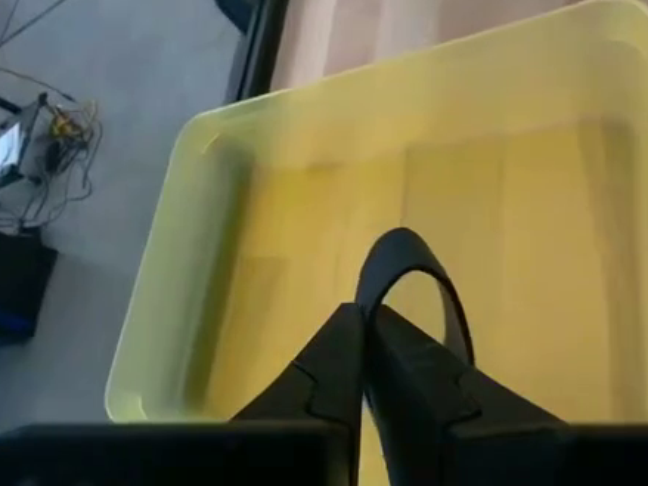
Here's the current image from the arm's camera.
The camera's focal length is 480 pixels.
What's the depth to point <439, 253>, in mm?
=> 244
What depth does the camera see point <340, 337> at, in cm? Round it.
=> 9
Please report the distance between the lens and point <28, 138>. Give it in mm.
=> 2461
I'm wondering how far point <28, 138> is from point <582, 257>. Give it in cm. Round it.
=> 285
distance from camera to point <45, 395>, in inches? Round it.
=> 75
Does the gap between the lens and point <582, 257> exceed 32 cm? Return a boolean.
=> False
